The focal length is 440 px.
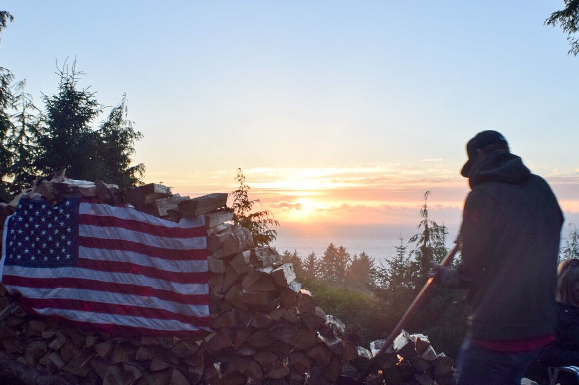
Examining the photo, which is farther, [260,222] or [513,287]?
[260,222]

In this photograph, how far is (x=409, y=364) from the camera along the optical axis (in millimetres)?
4114

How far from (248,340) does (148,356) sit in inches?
40.7

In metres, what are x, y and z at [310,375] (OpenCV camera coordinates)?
(0.20, 1.73, 4.16)

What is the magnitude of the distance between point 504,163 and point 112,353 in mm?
4121

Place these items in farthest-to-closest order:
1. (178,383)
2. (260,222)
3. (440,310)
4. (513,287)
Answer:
(260,222), (440,310), (178,383), (513,287)

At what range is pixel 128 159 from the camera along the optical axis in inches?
596

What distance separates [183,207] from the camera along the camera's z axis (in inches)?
171

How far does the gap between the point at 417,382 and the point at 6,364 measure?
4461mm

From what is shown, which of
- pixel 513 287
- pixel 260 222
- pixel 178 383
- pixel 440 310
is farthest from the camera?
pixel 260 222

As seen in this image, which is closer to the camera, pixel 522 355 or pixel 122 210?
pixel 522 355

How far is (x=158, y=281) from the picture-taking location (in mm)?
4389

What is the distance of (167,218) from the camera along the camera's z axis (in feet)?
14.8

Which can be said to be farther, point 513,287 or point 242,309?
point 242,309

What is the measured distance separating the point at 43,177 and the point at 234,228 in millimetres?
9657

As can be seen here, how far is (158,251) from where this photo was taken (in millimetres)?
4385

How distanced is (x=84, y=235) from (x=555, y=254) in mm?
4250

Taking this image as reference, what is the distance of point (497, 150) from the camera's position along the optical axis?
8.75ft

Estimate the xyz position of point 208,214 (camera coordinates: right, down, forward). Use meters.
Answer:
(-0.80, 0.21, 4.34)

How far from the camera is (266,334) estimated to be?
4185mm

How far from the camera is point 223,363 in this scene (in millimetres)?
4257

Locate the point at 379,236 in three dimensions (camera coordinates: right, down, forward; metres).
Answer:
(6.59, 3.22, 32.14)

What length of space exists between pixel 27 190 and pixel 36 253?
1.02m
